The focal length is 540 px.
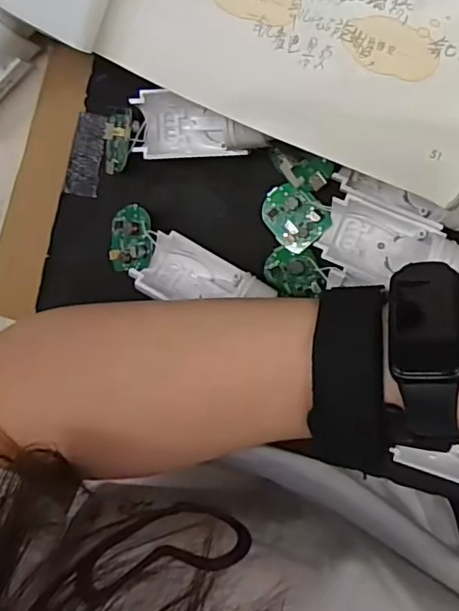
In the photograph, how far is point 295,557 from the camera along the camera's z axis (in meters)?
0.238

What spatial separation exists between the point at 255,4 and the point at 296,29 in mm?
19

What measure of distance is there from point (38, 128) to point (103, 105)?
41mm

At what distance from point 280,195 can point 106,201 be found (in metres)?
0.096

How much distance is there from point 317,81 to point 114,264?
157 millimetres

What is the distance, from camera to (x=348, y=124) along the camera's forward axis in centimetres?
19.1

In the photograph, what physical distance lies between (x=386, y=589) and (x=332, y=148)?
18.0 centimetres

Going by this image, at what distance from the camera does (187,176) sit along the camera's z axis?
0.944ft

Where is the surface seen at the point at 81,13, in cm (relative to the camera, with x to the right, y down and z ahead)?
(-6.0, -11.9, 21.2)

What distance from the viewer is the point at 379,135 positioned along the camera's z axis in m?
0.190

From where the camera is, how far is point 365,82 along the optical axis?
18.2cm

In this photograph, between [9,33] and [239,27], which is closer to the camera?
[239,27]

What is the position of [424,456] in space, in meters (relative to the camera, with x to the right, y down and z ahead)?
(0.099, 0.074, 0.280)

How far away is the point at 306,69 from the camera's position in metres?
0.189

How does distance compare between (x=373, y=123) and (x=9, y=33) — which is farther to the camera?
(x=9, y=33)

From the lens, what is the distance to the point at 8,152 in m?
0.319

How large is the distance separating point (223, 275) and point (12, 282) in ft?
0.414

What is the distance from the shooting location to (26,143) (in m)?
0.315

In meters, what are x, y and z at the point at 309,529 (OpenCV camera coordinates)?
(0.037, 0.097, 0.259)

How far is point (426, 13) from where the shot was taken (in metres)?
0.163
